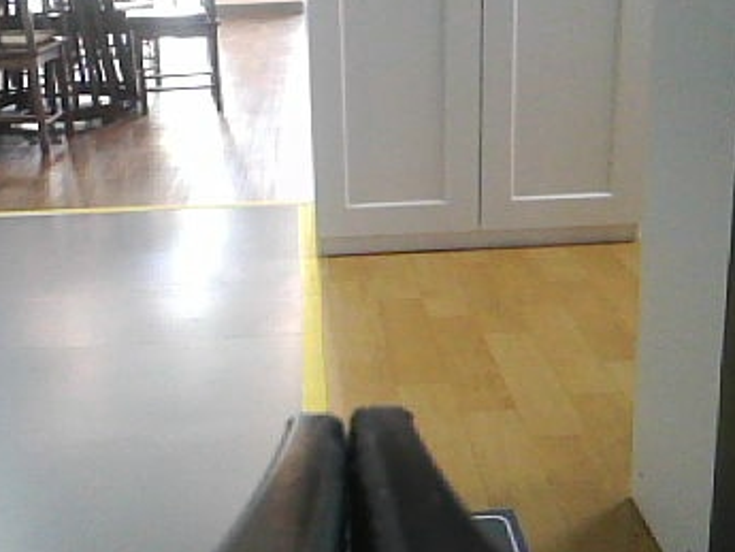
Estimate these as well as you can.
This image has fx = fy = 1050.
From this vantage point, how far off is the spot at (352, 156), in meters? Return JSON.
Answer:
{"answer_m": 2.690}
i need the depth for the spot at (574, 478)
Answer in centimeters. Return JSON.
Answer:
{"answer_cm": 180.3}
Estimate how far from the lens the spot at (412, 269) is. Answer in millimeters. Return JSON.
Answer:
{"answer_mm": 2688}
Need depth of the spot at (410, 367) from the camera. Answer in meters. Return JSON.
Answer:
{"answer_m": 2.200}
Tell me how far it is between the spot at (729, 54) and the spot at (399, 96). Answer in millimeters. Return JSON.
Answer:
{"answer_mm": 1495}
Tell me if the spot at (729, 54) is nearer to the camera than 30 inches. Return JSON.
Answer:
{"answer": false}
